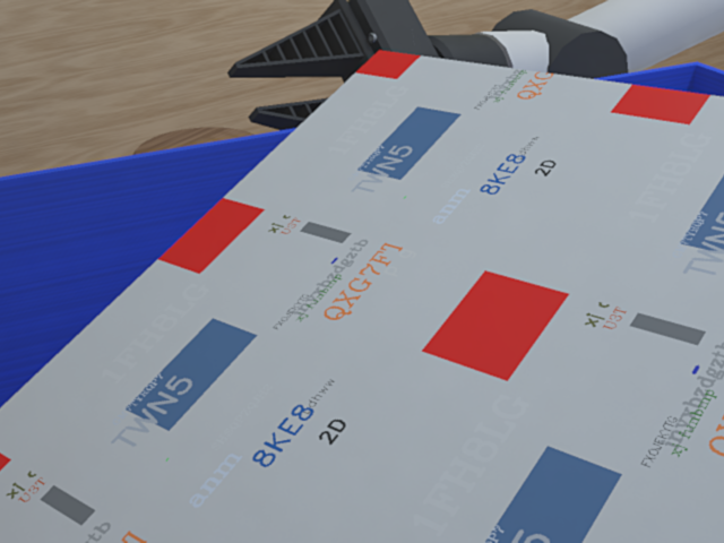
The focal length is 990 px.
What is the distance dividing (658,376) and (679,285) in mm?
31

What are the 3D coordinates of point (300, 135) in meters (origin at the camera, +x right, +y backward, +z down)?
(-0.022, -0.351, -0.048)

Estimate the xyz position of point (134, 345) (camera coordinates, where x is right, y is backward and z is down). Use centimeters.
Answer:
(-6.6, -28.9, 2.2)

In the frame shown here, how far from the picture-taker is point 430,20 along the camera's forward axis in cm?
100.2

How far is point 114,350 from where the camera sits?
0.290 metres

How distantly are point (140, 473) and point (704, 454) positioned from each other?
0.445 feet

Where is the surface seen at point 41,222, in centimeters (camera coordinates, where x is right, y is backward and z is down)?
(-13.0, -40.1, -2.0)

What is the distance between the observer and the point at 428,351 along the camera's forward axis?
25.7 cm

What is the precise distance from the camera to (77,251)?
41.2cm

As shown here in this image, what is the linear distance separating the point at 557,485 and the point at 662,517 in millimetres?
23

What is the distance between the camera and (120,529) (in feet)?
0.786

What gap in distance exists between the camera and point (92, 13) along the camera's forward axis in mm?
797

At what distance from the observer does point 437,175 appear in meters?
0.312

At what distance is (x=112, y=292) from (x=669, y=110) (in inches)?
9.54

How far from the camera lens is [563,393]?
0.235 meters

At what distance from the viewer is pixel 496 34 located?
55.6 centimetres
